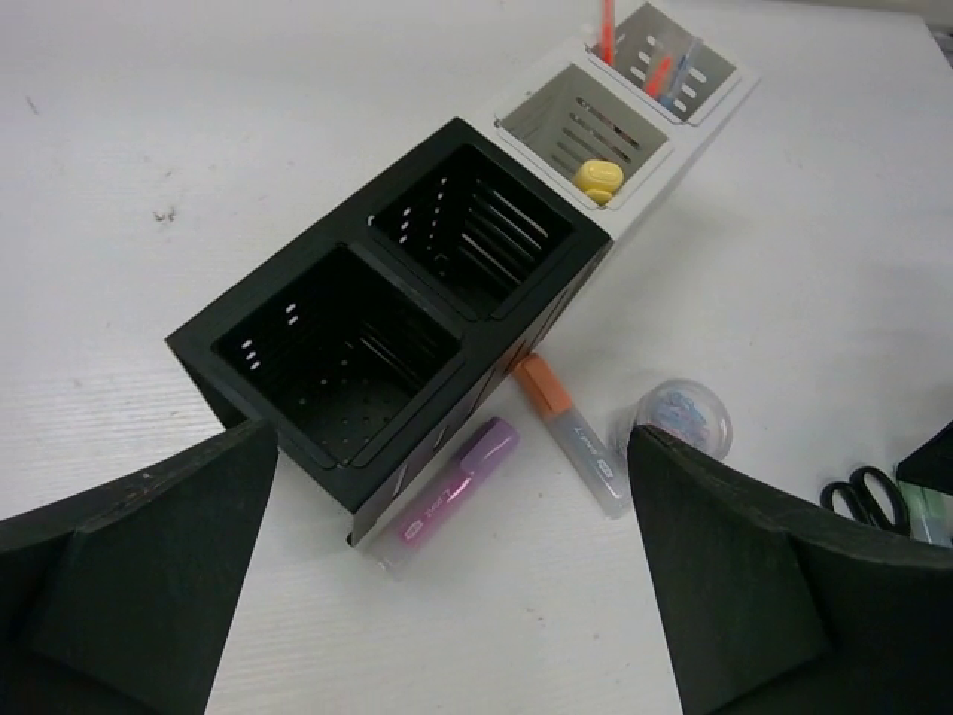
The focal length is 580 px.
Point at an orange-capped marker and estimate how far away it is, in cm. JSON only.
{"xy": [566, 432], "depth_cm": 38.0}
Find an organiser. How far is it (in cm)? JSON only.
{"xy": [373, 321], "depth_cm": 31.1}
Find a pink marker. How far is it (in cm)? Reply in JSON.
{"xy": [454, 484], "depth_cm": 35.0}
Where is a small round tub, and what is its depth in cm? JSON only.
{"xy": [682, 420], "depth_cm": 35.9}
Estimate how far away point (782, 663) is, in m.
0.076
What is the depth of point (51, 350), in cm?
34.8
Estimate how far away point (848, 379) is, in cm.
45.4
